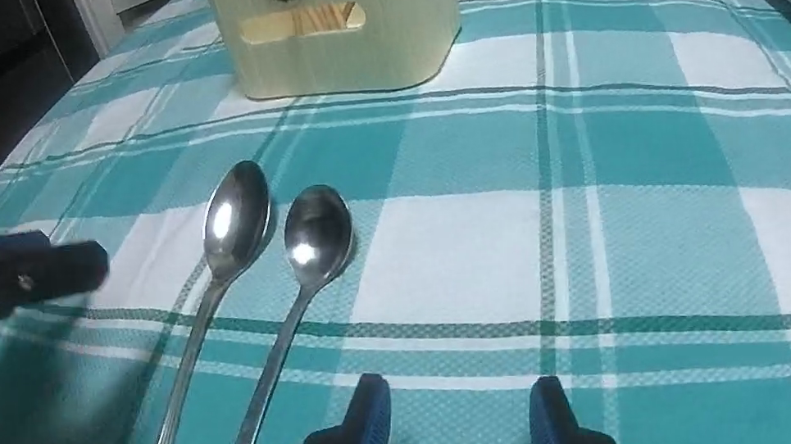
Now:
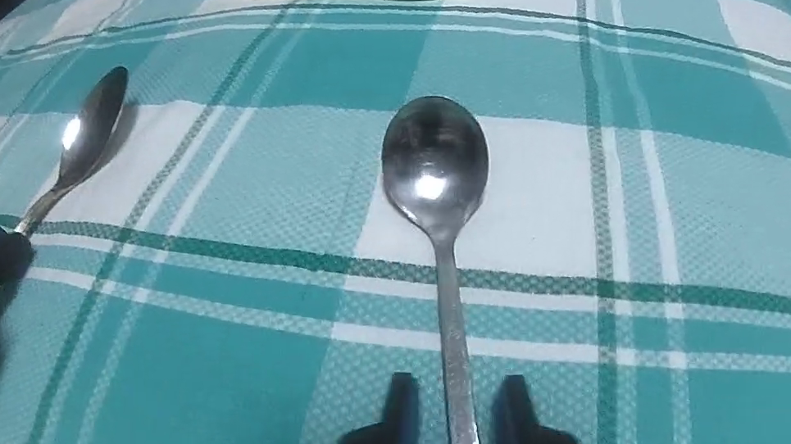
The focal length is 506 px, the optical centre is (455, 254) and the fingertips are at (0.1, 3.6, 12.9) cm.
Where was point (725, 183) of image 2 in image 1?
[662, 223]
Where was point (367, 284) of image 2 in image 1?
[360, 343]
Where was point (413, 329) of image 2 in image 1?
[394, 374]
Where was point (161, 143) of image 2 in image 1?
[196, 239]
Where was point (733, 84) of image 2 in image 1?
[680, 124]
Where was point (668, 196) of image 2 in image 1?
[607, 243]
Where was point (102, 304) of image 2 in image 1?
[160, 373]
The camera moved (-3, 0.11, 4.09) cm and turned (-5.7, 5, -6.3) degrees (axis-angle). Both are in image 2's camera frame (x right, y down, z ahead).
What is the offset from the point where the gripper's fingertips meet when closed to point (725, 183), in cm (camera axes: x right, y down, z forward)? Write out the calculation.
Same point in image 1: (662, 223)
Lens distortion: too large to triangulate
Depth by eye ≈ 17.7 cm
Right of the camera ≈ 10.6 cm
Down from the camera ≈ -2.8 cm
From the fingertips = (right, down, depth) - fingertips = (10.6, -2.8, 17.7) - (0.1, 3.6, 12.9) = (10.5, -6.4, 4.8) cm
Would closing now pinch that exact spot? no
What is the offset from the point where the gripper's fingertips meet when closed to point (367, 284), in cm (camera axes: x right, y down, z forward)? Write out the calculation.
Same point in image 1: (360, 343)
Lens distortion: small
With the camera's turn undone = (360, 343) rotated by (5.7, -5, 6.3) degrees = (308, 280)
Parallax in x = 308 - 367 = -59 px
Pixels from centre = 308 - 455 = -147 px
Depth = (focal length × move right - pixels from centre × move ahead) / parallax = (506 × (-3) - (-147) × 4.09) / (-59) = (-1518 - (-601.23)) / (-59) = -916.77 / (-59) = 15.5 cm
Right of the camera = (x - centre x) × depth / focal length = (367 - 455) × 15.5 / 506 = -2.7 cm
Down from the camera = (y - centre y) × depth / focal length = (284 - 254) × 15.5 / 506 = 0.9 cm
From the fingertips = (right, down, depth) - fingertips = (-2.7, 0.9, 15.5) - (0.1, 3.6, 12.9) = (-2.8, -2.7, 2.6) cm
Would closing now pinch that exact spot? no
